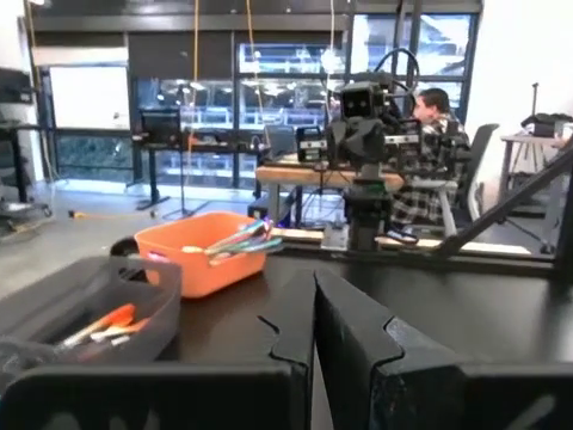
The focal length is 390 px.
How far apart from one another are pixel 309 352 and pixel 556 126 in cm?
410.7

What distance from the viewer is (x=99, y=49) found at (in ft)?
14.947

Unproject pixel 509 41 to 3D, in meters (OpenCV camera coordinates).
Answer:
(2.311, -1.806, 4.055)

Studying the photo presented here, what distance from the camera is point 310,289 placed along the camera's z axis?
0.090 m

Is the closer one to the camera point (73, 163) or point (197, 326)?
point (197, 326)

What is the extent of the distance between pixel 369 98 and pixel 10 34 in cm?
531.2

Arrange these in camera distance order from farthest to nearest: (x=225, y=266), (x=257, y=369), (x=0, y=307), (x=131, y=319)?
(x=225, y=266), (x=131, y=319), (x=0, y=307), (x=257, y=369)

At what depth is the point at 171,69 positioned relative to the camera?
176.71 inches

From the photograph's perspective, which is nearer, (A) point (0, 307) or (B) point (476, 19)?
(A) point (0, 307)

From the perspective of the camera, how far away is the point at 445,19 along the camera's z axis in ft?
13.964

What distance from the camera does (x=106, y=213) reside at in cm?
417.6

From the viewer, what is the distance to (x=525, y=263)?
28.05 inches

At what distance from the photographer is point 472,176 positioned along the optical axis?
1982 millimetres

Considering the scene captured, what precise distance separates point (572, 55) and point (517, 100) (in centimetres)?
57.9

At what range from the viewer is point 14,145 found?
381.6cm

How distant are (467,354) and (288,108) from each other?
13.615ft

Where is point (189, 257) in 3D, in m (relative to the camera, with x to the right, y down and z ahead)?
(-0.137, 0.060, 0.539)
